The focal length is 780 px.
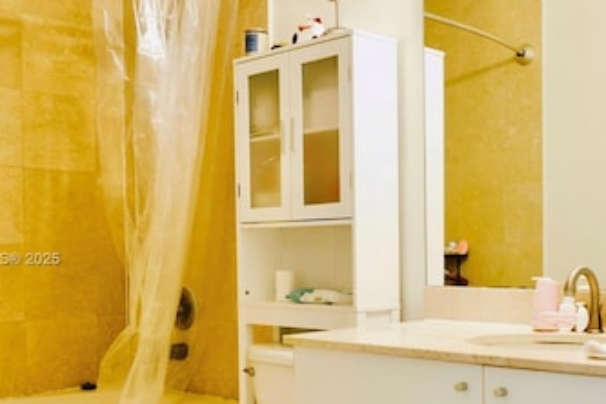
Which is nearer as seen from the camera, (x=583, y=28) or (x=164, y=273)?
(x=583, y=28)

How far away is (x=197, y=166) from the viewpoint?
109 inches

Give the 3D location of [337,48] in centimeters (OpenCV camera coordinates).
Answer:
(11, -46, 239)

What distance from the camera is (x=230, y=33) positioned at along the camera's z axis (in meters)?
3.00

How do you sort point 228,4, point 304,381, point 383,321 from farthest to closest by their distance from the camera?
point 228,4 → point 383,321 → point 304,381

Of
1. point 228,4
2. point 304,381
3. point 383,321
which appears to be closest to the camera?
point 304,381

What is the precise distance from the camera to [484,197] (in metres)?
2.27

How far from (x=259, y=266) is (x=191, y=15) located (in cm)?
90

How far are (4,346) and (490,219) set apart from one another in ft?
6.45

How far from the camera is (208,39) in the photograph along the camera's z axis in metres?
2.84

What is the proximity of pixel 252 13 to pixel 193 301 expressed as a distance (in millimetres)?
1104

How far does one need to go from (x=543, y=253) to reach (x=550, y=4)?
2.28 feet

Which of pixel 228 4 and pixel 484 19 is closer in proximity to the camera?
pixel 484 19

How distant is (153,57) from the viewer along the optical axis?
2.71m

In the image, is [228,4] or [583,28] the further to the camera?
[228,4]

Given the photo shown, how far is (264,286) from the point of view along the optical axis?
2750mm

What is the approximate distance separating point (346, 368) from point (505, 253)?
625mm

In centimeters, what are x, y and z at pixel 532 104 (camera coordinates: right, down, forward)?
(65, -28, 216)

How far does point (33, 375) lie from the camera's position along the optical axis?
319 centimetres

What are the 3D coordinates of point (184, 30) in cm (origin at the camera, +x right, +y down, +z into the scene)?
(-39, -58, 278)

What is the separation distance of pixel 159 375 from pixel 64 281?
78 cm

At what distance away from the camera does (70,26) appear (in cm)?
344

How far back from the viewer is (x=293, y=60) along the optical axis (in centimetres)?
254
